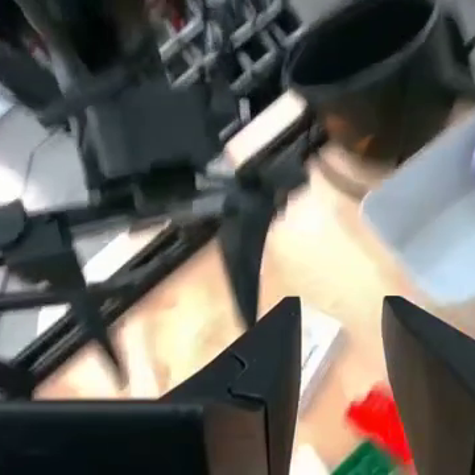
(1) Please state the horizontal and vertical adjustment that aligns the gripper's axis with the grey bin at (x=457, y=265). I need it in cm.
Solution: 13.2 cm to the right, then 10.3 cm down
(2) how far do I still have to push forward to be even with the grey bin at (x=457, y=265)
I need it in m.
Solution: 0.258 m
